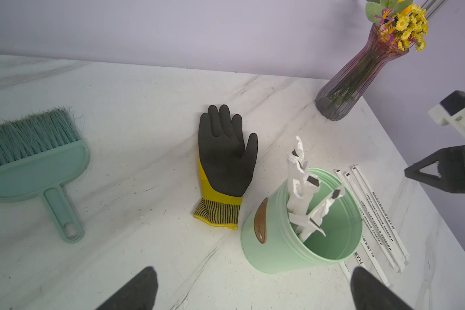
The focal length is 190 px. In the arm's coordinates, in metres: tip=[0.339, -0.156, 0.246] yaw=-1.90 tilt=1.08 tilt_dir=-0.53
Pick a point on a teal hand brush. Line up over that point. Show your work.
Teal hand brush: pixel (35, 164)
Spot straight below the gripper: (200, 293)
Offset right in the picture ≈ -0.243 m
Offset up in the picture ≈ 0.138 m
Picture right, in the arm's axes = (cos(yaw), sin(yaw)) = (cos(-1.90), sin(-1.90)) = (-0.323, -0.946)
Picture up, in the arm's axes = (-sin(yaw), cos(yaw)) = (0.946, -0.323)
Move = offset right * picture right + offset up * picture up = -0.243 * (-0.323, -0.946) + 0.138 * (0.946, -0.323) = (0.209, 0.185) m
Goal = tip + move = (0.339, -0.156) + (0.209, 0.185) = (0.548, 0.029) m
Distance to move = sqrt(0.209^2 + 0.185^2) = 0.279 m
Lined up already (within 0.02 m)? 0.279 >= 0.02, so no
